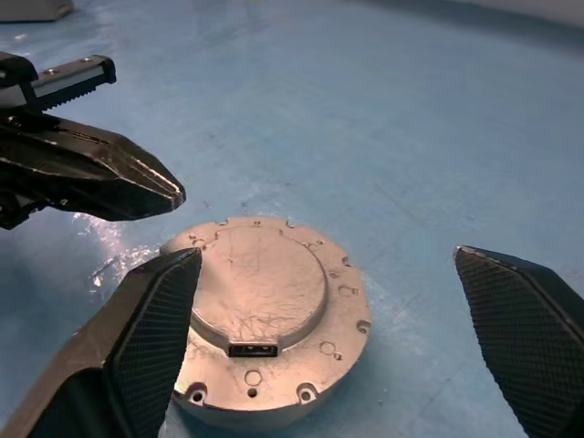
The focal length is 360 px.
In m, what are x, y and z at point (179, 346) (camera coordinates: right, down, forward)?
(-0.026, 0.030, 0.084)

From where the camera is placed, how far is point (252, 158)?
0.297 metres

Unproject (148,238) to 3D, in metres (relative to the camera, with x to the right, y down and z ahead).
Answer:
(-0.092, 0.013, 0.235)

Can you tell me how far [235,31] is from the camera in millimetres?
505

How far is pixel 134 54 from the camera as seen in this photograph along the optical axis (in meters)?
0.462

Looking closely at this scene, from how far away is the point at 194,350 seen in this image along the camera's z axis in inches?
5.43

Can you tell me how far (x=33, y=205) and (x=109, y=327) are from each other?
0.339ft

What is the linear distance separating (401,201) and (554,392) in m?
0.200

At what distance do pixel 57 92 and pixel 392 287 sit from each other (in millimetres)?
195

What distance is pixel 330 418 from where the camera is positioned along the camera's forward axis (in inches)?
6.19

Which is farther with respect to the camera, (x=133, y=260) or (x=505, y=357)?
(x=133, y=260)

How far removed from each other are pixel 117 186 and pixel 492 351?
0.384ft

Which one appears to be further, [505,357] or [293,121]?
[293,121]

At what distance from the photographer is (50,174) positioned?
0.119 m

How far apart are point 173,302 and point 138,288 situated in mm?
11

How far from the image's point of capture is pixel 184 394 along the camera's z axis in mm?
127

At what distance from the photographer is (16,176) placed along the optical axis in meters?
0.125

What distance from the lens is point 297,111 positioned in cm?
34.6

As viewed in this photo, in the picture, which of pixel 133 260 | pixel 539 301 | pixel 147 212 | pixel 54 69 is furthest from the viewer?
pixel 133 260

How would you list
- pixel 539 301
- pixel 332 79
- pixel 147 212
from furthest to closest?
pixel 332 79, pixel 147 212, pixel 539 301

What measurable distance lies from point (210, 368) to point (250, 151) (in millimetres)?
204

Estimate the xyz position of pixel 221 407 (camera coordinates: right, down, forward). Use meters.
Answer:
(-0.024, 0.065, 0.124)

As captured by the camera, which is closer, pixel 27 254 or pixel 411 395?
pixel 411 395
